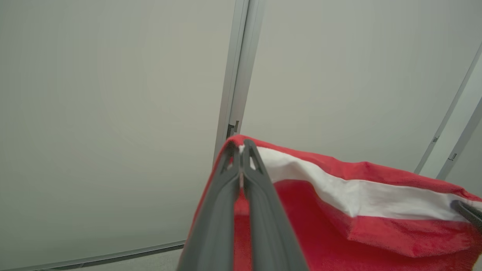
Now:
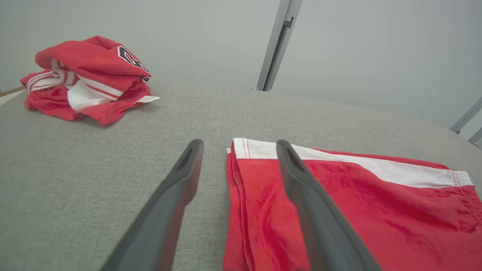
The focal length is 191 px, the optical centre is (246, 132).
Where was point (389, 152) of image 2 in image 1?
out of view
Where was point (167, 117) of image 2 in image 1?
out of view
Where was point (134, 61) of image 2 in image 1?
out of view
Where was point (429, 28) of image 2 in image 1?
[373, 115]
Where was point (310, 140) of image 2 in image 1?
out of view
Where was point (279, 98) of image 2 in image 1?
out of view
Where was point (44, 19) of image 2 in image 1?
out of view
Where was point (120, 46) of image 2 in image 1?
out of view
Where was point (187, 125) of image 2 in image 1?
out of view
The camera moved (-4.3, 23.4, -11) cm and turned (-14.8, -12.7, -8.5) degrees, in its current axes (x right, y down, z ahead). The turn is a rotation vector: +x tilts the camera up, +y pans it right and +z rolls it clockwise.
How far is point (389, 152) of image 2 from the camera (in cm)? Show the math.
Match in image 1: out of view, so can't triangulate
Depth by eye: about 33.0 cm
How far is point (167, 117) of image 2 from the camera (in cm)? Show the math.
Match in image 1: out of view, so can't triangulate
Depth by eye: about 28.3 cm
